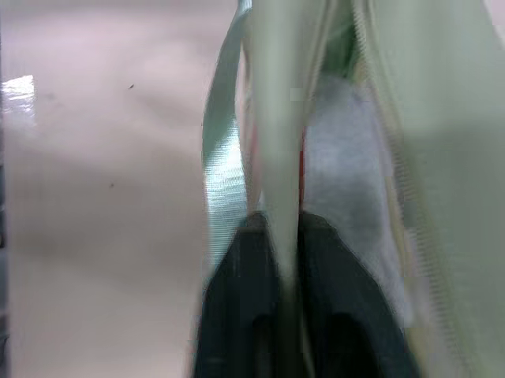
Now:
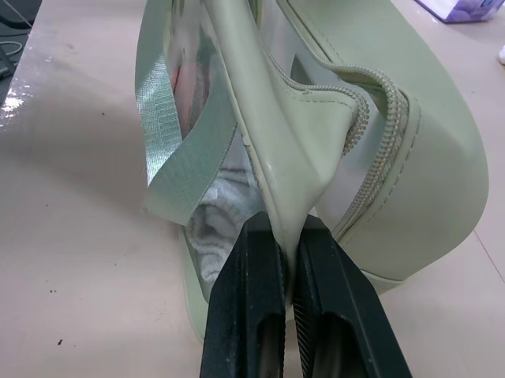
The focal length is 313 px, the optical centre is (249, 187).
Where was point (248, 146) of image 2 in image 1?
moved
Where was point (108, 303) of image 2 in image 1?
out of view
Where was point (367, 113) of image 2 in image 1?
out of view
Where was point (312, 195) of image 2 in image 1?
moved
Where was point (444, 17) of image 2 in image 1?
out of view
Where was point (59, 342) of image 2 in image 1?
out of view
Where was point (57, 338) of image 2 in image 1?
out of view
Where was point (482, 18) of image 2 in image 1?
out of view
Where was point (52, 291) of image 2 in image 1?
out of view
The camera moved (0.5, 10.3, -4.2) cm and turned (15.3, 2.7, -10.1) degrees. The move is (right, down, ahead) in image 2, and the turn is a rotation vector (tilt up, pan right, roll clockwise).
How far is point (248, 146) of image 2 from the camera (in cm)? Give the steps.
In image 1: it moved, so can't triangulate
Estimated depth ≈ 7.7 cm
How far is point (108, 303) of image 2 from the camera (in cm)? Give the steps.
In image 1: out of view, so can't triangulate
Estimated depth ≈ 17.3 cm
